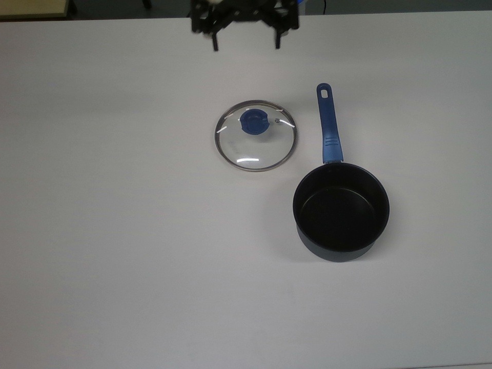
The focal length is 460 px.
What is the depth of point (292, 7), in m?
0.625
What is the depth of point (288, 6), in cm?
62.2
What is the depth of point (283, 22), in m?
0.660
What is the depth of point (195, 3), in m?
0.594
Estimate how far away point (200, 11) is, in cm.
60.6
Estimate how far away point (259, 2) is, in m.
0.577
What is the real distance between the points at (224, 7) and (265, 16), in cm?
5.6
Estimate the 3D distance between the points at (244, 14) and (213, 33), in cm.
5.7
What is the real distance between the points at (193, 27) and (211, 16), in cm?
3.2
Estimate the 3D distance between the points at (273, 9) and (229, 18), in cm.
6.9
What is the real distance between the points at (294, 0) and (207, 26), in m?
0.129
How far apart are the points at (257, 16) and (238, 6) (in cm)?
4.7
